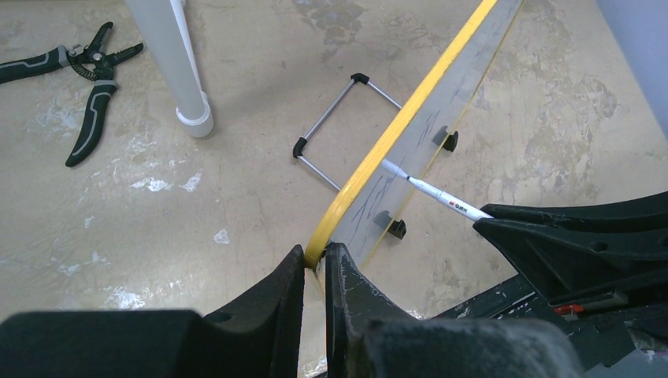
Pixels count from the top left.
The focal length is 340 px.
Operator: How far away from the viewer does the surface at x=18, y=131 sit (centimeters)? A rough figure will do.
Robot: Approximately 35 cm.
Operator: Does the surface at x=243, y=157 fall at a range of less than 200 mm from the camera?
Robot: No.
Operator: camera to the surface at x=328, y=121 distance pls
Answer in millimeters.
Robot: Approximately 438 mm.
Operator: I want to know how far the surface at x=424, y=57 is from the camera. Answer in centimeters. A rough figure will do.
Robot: Approximately 50 cm.
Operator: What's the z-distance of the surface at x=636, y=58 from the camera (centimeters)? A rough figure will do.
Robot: Approximately 65 cm.
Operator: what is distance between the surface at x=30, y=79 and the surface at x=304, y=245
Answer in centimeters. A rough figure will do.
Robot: Approximately 35 cm.
